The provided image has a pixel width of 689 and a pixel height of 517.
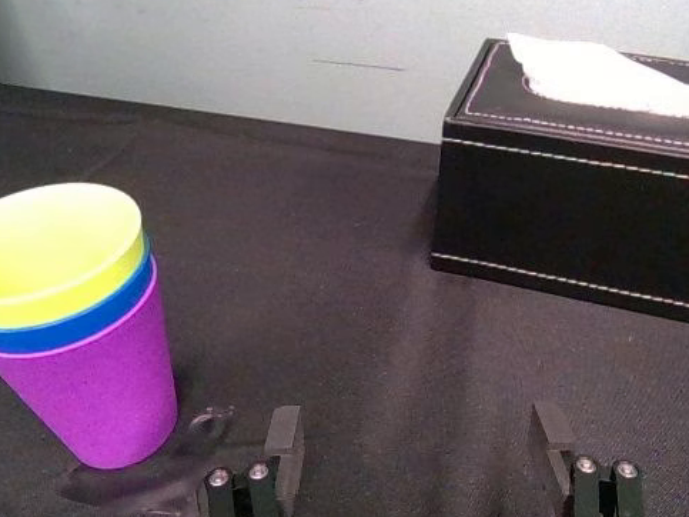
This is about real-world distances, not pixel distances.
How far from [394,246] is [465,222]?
0.06 metres

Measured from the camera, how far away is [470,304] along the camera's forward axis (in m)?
0.30

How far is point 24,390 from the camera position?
19.3cm

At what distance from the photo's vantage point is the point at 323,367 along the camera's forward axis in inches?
10.76

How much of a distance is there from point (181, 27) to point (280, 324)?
1.960 feet

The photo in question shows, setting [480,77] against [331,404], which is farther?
[480,77]

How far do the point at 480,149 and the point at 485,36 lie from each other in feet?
1.36

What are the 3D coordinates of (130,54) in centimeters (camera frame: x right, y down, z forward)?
(-30.2, -28.8, 80.7)

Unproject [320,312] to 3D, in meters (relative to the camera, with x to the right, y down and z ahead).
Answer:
(-0.012, 0.029, 0.303)

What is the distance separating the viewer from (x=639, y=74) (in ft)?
0.90

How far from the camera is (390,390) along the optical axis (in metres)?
0.26

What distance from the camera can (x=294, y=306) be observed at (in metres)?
0.31

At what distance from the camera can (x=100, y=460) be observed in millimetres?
231

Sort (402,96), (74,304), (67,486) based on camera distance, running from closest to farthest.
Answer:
(74,304) < (67,486) < (402,96)

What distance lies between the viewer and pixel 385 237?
350 millimetres

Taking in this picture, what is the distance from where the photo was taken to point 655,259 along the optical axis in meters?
0.27

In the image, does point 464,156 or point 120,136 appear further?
point 120,136

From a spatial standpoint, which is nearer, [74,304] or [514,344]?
[74,304]

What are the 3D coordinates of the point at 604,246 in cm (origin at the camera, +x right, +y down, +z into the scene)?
(13.2, -0.6, 27.6)

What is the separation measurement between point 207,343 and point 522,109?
196 mm

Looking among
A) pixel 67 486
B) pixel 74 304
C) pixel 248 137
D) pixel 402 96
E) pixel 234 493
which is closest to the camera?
pixel 234 493

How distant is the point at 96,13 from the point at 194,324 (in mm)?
667

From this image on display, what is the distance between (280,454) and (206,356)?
0.13m
